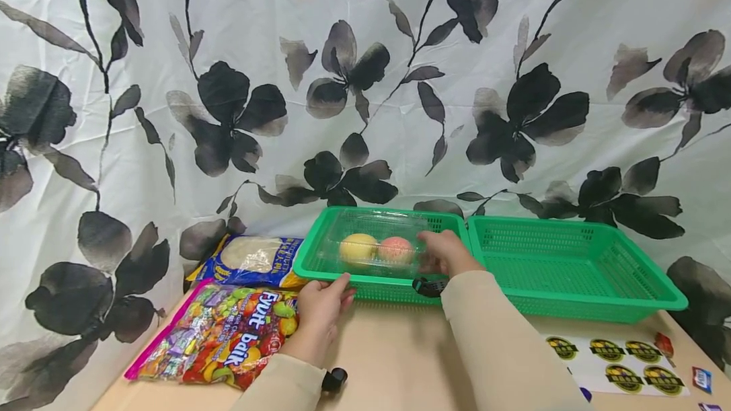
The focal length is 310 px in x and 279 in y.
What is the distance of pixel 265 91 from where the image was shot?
618mm

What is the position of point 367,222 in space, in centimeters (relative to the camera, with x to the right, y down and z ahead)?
(0.5, 4.9, 80.4)

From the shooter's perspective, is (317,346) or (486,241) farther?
(486,241)

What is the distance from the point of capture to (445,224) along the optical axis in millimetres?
765

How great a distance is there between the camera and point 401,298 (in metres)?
0.616

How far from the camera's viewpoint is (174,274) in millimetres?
647

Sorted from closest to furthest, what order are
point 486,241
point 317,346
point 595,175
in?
point 317,346
point 595,175
point 486,241

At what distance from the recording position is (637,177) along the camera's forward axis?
62.4 centimetres

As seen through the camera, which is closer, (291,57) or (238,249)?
(291,57)

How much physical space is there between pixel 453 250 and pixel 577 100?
1.309 ft

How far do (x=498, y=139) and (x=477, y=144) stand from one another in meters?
0.044

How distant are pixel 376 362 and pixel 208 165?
513 millimetres

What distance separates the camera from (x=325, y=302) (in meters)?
0.512

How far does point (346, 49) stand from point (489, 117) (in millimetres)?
306

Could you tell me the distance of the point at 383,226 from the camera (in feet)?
2.606

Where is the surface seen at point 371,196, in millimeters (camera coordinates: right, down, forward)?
(16, -24, 774)

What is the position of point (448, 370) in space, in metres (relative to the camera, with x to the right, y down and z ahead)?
(0.140, 0.306, 0.529)

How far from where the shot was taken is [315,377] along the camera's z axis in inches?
16.79

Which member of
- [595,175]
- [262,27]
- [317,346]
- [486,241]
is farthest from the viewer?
[486,241]

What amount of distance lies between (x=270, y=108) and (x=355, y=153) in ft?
0.659

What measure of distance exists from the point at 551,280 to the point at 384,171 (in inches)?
18.66

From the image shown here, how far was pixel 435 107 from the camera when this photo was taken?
2.030 feet

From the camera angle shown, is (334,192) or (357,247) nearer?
(357,247)
